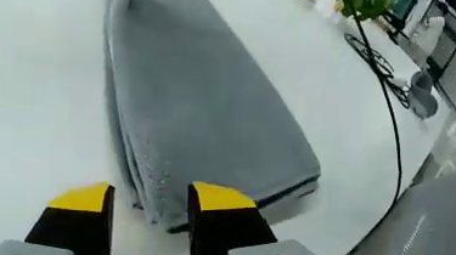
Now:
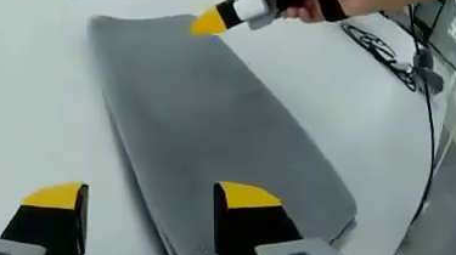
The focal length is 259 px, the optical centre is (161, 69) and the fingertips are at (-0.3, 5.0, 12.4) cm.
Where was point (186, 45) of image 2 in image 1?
[194, 25]
